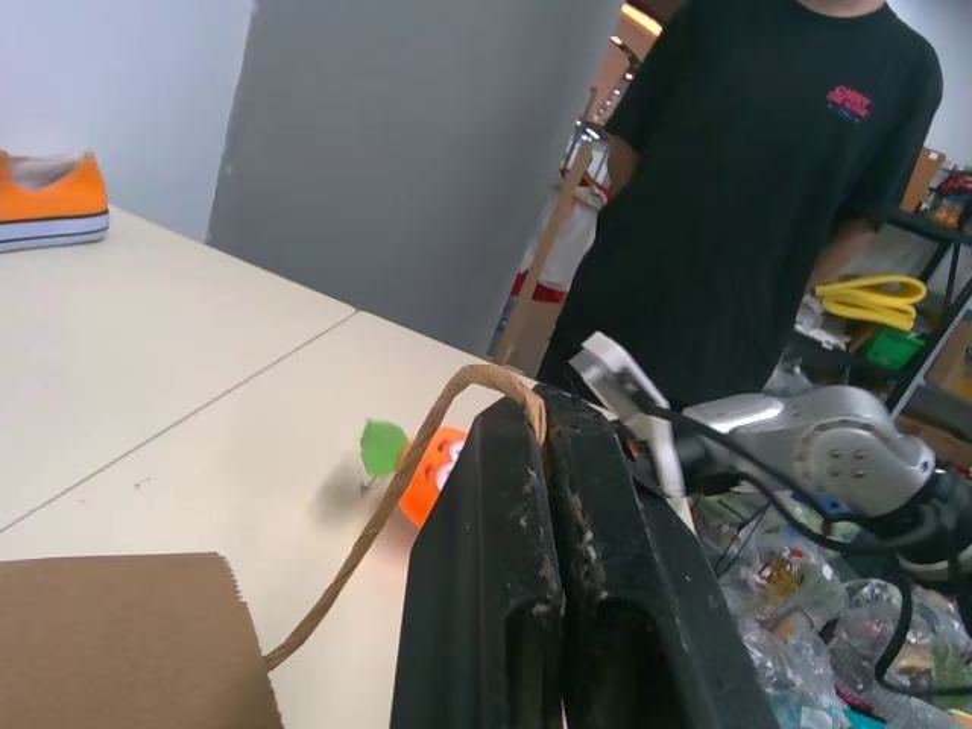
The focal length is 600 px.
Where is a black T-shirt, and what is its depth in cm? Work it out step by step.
Position in the image: (760, 183)
Edge pixels: (611, 149), (857, 250)
Size in the image = √((857 − 611)² + (250 − 149)²) = 266 px
Actual size ≈ 40.5 cm
Depth = focal length × actual size / size in the image = 600 × 40.5 / 266 = 91.4 cm
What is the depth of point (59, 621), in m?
0.107
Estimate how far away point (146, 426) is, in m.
0.372
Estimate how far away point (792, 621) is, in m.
1.292
